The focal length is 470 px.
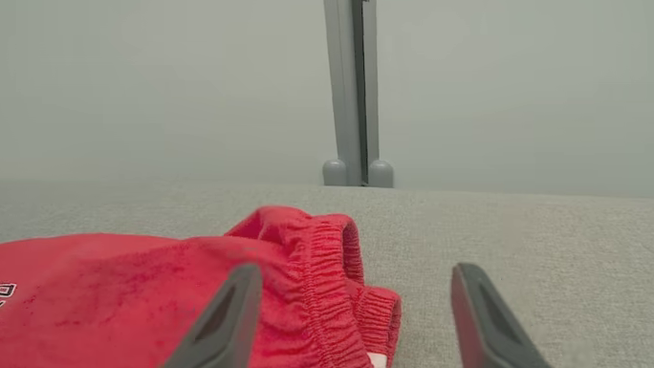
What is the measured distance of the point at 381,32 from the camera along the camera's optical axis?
2.163 ft

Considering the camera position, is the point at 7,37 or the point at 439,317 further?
the point at 7,37

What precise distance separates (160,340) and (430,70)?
549 mm

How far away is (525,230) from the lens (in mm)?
346

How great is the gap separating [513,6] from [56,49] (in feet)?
2.225

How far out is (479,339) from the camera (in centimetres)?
8.2

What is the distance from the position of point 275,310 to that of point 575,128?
603 millimetres

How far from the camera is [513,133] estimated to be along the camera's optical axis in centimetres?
68.0

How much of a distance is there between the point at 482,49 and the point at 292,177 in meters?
0.352

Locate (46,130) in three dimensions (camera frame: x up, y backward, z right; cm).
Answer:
(9.2, -85.6, -49.1)

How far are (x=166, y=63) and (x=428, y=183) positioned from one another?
44.1 cm

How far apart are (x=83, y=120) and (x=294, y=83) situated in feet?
1.254

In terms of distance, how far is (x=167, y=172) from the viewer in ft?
2.774

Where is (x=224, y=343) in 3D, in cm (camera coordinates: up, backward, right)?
(-2.8, -8.1, -1.8)

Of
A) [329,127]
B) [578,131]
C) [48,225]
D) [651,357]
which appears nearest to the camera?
[651,357]

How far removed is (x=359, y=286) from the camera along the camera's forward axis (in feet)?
0.730

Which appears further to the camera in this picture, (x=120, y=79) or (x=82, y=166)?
(x=82, y=166)

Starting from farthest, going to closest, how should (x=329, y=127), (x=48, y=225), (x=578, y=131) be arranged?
(x=329, y=127) > (x=578, y=131) > (x=48, y=225)

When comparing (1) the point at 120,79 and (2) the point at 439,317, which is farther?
(1) the point at 120,79

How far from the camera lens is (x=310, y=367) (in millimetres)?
186

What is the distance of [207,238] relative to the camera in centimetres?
24.5

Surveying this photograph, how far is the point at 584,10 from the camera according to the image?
0.589 meters

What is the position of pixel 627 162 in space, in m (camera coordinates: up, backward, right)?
(0.031, -0.661, 0.431)
